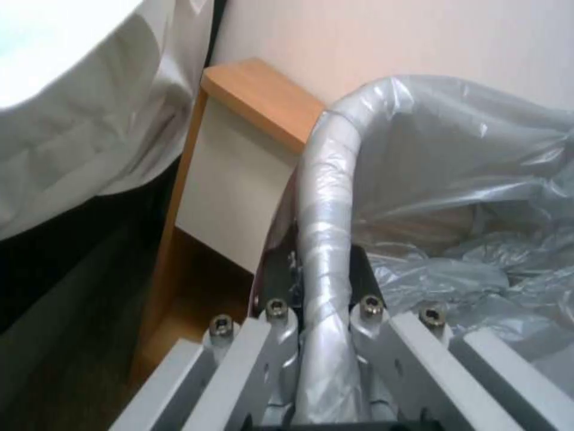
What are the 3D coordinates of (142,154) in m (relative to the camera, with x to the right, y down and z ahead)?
(-0.195, -0.064, 0.389)

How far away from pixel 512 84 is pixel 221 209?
2.032 feet

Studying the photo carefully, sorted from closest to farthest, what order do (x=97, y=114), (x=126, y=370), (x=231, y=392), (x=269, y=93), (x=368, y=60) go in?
1. (x=231, y=392)
2. (x=97, y=114)
3. (x=269, y=93)
4. (x=126, y=370)
5. (x=368, y=60)

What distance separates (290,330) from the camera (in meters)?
0.101

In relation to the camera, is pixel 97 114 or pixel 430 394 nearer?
pixel 430 394

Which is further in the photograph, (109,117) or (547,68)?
(547,68)

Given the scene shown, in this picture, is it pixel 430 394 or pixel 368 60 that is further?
pixel 368 60

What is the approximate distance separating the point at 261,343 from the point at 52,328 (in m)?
0.563

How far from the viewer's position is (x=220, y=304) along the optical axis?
657 millimetres

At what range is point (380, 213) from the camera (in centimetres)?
18.7

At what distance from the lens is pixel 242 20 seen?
0.610m

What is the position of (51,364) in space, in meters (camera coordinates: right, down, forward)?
(-0.386, 0.178, 0.470)

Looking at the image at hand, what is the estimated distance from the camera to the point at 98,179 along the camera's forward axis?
30.0 cm

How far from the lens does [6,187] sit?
16.5 centimetres

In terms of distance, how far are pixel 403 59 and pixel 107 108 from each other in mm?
579

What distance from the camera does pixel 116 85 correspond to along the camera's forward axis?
18.2 cm

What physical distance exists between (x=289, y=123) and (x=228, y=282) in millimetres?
425

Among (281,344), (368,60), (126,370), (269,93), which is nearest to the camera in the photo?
(281,344)

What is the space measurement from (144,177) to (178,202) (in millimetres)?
54

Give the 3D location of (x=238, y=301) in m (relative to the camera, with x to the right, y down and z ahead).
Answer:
(-0.116, 0.147, 0.686)

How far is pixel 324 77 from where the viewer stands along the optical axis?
2.068ft

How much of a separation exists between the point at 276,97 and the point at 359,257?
1.137ft

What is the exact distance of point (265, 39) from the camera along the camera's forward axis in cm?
61.8
